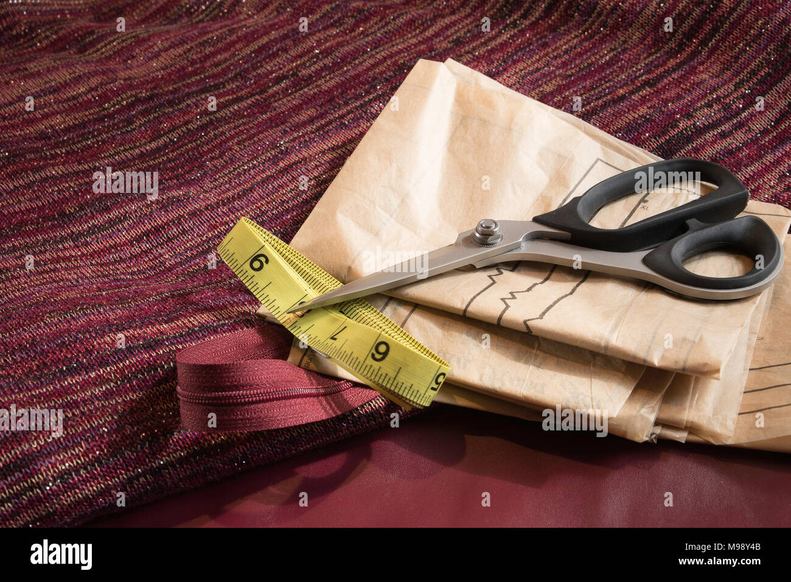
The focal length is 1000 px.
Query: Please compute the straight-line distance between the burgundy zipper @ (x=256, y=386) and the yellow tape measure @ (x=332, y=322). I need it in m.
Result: 0.047
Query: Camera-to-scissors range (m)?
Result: 0.472
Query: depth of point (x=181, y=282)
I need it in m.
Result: 0.533
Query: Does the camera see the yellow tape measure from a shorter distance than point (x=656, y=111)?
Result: Yes.
